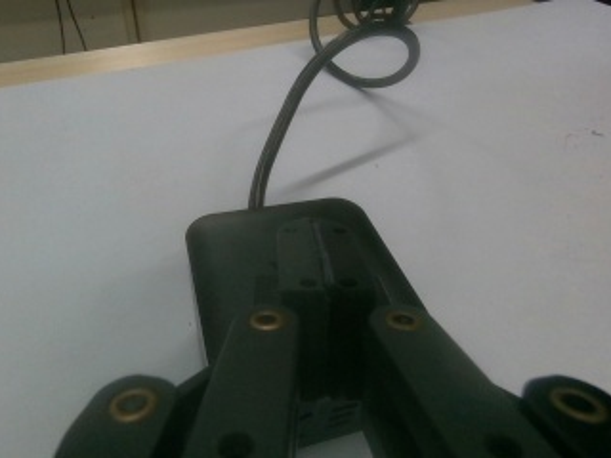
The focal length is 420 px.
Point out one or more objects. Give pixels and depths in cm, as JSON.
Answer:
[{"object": "block", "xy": [230, 252], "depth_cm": 10.3}]

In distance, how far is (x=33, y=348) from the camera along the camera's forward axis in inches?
6.06

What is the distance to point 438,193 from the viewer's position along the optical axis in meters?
0.248

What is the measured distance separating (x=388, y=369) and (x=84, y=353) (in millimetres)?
136

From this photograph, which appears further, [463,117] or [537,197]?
[463,117]

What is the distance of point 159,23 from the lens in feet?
4.263

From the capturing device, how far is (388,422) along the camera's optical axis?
0.068 metres

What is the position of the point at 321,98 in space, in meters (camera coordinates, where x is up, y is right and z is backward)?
(0.098, 0.011, -0.314)

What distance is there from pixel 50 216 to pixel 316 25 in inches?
10.39

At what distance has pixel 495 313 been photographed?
0.192 m

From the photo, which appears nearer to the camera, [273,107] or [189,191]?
[189,191]

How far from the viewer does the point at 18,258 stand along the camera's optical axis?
181mm

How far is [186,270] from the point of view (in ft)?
0.620

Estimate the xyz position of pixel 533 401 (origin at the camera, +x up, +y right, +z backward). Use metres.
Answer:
(-0.024, 0.032, -0.060)

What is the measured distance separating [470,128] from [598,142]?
3.58 inches

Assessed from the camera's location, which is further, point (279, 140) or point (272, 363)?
point (279, 140)

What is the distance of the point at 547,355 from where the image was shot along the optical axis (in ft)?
0.590

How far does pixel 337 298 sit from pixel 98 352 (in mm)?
123
